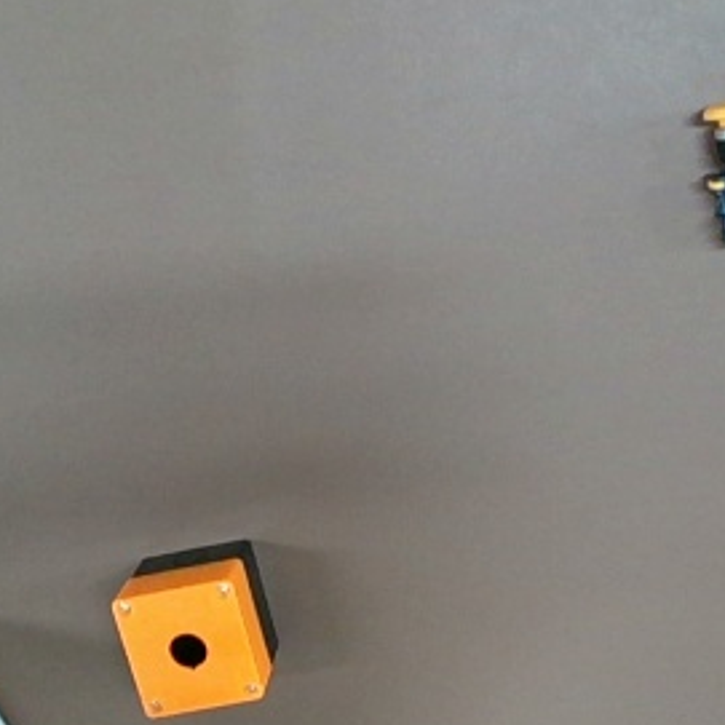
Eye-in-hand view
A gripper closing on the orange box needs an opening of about 84 mm.
